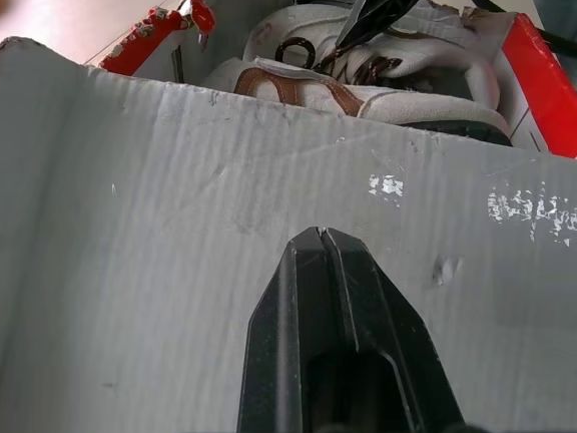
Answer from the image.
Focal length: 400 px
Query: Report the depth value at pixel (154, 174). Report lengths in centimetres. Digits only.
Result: 12.1
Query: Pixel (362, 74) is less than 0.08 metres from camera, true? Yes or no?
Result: no
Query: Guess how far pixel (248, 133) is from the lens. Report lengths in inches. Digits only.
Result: 4.9
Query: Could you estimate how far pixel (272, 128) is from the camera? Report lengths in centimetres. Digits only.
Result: 12.4
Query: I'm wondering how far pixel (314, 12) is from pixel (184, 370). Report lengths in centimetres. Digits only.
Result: 17.6
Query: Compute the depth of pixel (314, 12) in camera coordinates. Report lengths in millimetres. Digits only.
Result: 199
